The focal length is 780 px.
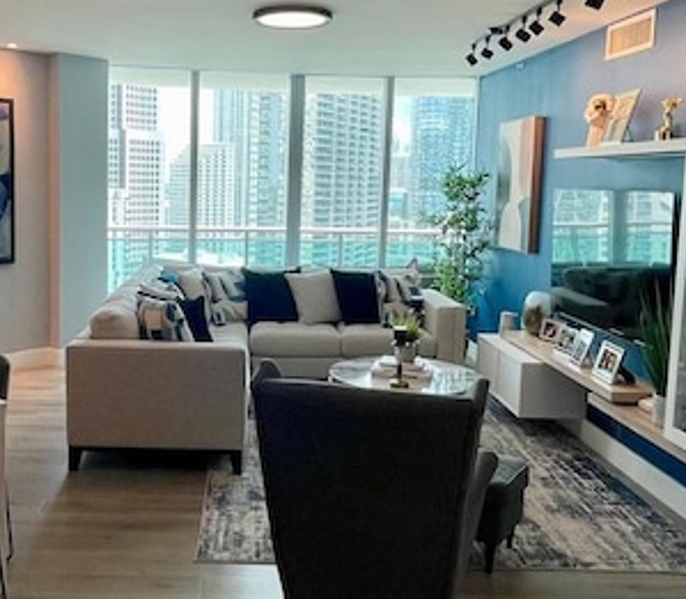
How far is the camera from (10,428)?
466 cm

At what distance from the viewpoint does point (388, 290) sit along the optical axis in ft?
20.5

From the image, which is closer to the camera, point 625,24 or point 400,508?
point 400,508

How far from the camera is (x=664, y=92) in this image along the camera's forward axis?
13.8 ft

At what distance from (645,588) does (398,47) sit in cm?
377

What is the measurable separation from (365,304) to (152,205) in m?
2.32

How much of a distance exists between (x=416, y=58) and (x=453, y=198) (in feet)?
4.04

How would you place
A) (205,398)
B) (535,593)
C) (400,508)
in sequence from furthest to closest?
1. (205,398)
2. (535,593)
3. (400,508)

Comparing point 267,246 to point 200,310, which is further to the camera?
point 267,246

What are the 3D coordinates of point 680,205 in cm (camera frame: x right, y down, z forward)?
(151, -44, 380)

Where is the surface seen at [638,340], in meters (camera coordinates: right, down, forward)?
(1.43, 0.19, 4.10)

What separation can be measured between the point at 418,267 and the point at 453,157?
4.56 feet

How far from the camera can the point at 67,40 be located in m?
5.16

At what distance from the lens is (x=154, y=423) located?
405 cm

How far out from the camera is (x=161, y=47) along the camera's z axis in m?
5.44

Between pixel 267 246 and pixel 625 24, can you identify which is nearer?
pixel 625 24

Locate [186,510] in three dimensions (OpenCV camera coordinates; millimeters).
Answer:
(-761, 1005, 3692)

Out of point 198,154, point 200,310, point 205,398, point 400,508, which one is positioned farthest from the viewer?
point 198,154

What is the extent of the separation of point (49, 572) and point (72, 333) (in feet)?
11.3

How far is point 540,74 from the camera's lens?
5.75 meters

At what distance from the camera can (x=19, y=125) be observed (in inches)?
221

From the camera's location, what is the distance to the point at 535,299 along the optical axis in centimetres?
527

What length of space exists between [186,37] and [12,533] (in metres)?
3.34
